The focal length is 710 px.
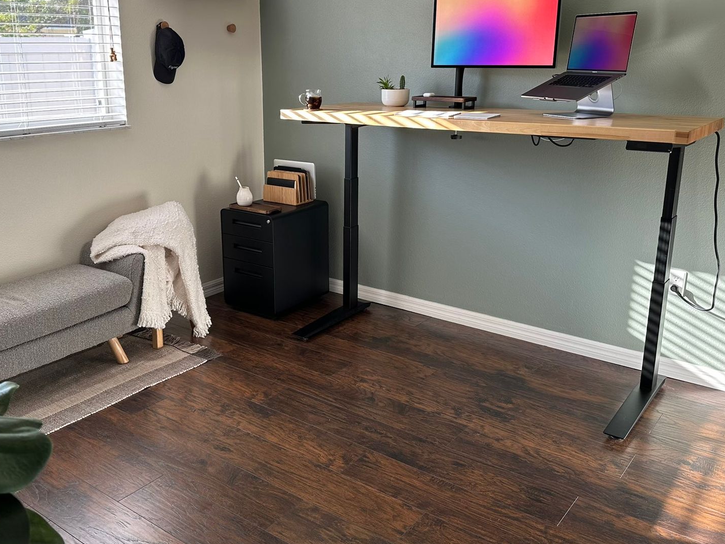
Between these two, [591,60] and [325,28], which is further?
[325,28]

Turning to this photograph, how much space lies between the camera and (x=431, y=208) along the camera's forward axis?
3811mm

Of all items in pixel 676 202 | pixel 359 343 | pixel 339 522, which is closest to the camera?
pixel 339 522

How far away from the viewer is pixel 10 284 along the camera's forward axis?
306 cm

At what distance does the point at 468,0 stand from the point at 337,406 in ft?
6.27

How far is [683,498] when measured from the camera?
243cm

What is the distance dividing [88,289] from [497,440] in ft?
5.91

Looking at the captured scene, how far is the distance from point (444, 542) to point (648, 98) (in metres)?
2.02

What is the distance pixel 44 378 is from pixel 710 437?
107 inches

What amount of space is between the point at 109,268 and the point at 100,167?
55 centimetres

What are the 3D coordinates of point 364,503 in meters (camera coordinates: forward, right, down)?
(2.34, 0.00, 0.74)

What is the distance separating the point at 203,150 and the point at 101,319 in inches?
51.8

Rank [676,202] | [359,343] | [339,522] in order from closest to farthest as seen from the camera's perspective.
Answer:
[339,522] < [676,202] < [359,343]

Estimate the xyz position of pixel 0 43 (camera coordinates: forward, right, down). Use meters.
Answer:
(3.00, -1.59, -1.00)

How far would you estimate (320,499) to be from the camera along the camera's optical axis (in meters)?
2.36

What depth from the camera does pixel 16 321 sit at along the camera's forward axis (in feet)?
8.95

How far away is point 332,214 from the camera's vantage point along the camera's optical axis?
420cm

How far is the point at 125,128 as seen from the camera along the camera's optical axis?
3.56 metres

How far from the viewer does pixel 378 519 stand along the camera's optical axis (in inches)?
89.1

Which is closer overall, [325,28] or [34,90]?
[34,90]

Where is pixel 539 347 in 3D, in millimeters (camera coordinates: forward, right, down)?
(3573, 862, 365)

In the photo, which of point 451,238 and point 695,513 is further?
point 451,238

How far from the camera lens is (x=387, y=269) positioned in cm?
407
